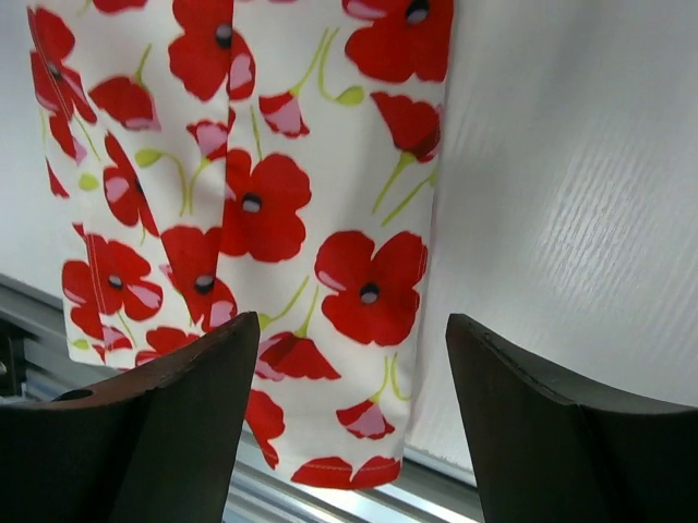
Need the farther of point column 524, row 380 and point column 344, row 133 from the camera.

point column 344, row 133

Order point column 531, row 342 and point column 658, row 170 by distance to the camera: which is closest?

point column 658, row 170

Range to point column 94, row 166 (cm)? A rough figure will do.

25

